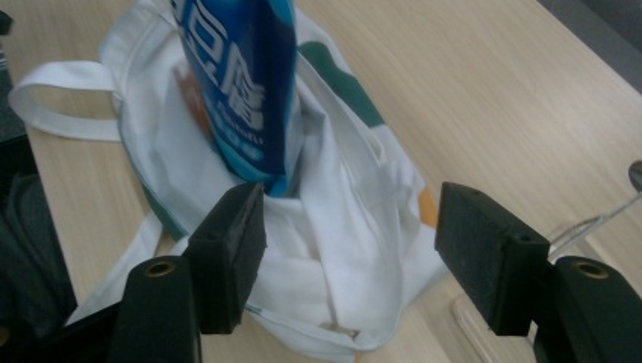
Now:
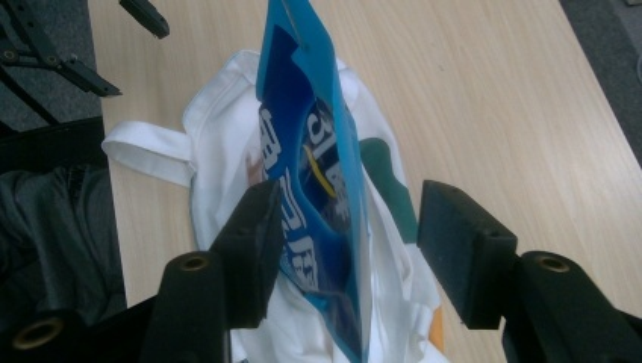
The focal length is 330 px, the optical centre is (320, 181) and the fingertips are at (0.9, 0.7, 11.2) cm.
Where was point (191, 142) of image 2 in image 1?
[111, 73]
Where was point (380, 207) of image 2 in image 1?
[331, 96]
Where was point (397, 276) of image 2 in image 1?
[366, 149]
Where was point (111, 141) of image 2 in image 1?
[20, 87]
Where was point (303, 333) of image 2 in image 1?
[281, 243]
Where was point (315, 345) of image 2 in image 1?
[297, 253]
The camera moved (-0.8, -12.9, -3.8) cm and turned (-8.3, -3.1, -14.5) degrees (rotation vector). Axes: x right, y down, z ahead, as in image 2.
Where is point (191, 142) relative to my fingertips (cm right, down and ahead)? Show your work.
In image 1: (111, 73)
Lens distortion: small
Corrected for the turn = (111, 73) rotated by (8.3, 3.1, 14.5) degrees = (162, -28)
Parallax in y = -28 − 142 = -170 px
Pixels from centre = -28 − 181 = -209 px
Depth = (focal length × move down − pixels from centre × move ahead) / parallax = (330 × (-12.9) − (-209) × (-3.8)) / (-170) = (-4257 − 794.2) / (-170) = -5051.2 / (-170) = 29.7 cm
Right of the camera = (x − centre x) × depth / focal length = (191 − 320) × 29.7 / 330 = -11.6 cm
Down from the camera = (y − centre y) × depth / focal length = (142 − 181) × 29.7 / 330 = -3.5 cm
From the fingertips = (right, down, depth) − fingertips = (-11.6, -3.5, 29.7) − (0.9, 0.7, 11.2) = (-12.5, -4.2, 18.5) cm
Between the fingers? no
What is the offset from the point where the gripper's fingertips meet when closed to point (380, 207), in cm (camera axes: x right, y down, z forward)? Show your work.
In image 1: (331, 96)
Lens distortion: small
Corrected for the turn = (331, 96) rotated by (8.3, 3.1, 14.5) degrees = (378, 51)
Parallax in y = 51 − 207 = -156 px
Pixels from centre = 51 − 181 = -130 px
Depth = (focal length × move down − pixels from centre × move ahead) / parallax = (330 × (-12.9) − (-130) × (-3.8)) / (-156) = (-4257 − 494) / (-156) = -4751 / (-156) = 30.5 cm
Right of the camera = (x − centre x) × depth / focal length = (380 − 320) × 30.5 / 330 = 5.5 cm
Down from the camera = (y − centre y) × depth / focal length = (207 − 181) × 30.5 / 330 = 2.4 cm
From the fingertips = (right, down, depth) − fingertips = (5.5, 2.4, 30.5) − (0.9, 0.7, 11.2) = (4.6, 1.7, 19.3) cm
Between the fingers? no
